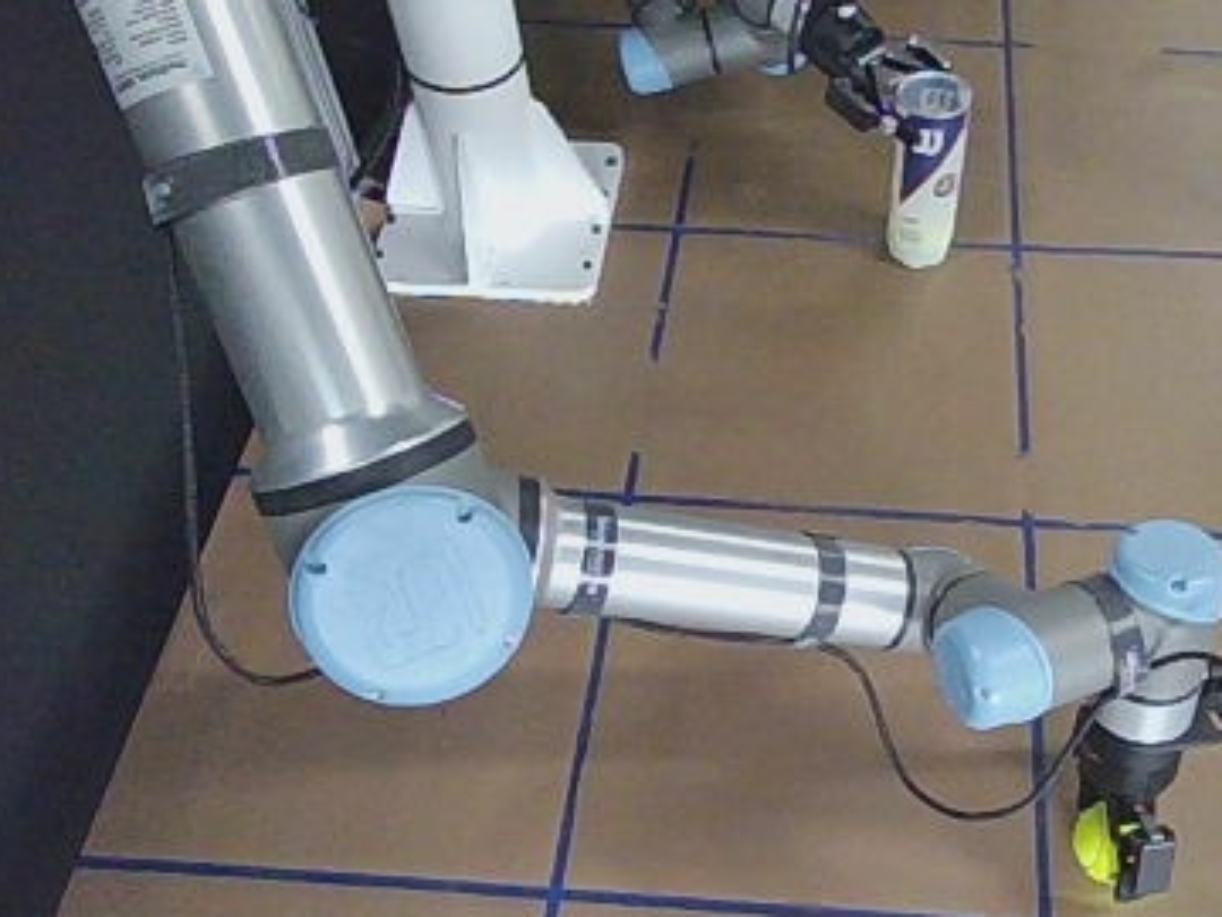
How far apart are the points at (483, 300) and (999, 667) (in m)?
0.87
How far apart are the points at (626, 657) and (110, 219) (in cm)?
62.5
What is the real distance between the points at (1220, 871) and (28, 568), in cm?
104.6
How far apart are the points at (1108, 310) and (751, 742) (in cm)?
66.0
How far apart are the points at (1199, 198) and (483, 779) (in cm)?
107.4
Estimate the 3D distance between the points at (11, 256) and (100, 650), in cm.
39.7
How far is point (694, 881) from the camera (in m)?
1.03
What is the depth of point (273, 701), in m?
1.12
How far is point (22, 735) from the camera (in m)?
1.10
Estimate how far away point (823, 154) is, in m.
1.56
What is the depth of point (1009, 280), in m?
1.43
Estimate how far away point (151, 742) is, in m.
1.10
